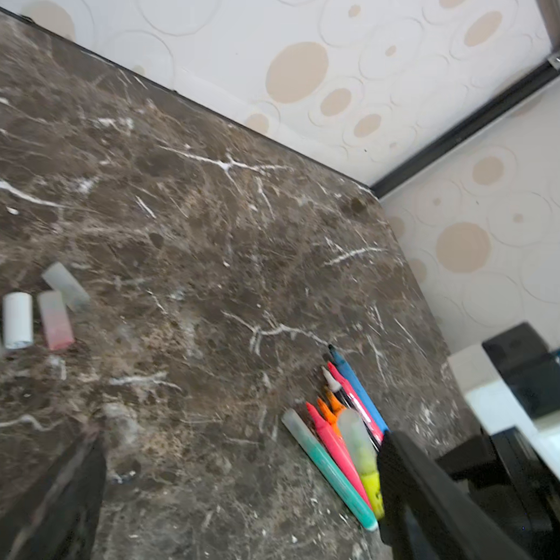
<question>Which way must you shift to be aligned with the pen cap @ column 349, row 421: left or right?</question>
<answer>The pen cap @ column 349, row 421? right.</answer>
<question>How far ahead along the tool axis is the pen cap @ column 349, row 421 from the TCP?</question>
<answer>I'd say 8.1 inches.</answer>
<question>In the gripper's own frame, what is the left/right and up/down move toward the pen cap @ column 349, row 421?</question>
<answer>Shift 4.6 inches right and 9.8 inches down.</answer>
